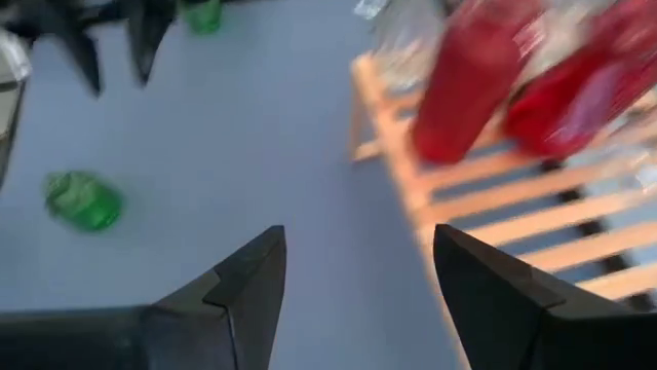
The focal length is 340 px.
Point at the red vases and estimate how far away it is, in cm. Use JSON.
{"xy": [467, 94], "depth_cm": 19.8}
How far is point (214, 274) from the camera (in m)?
0.071
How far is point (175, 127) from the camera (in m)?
0.503
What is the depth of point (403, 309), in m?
0.381
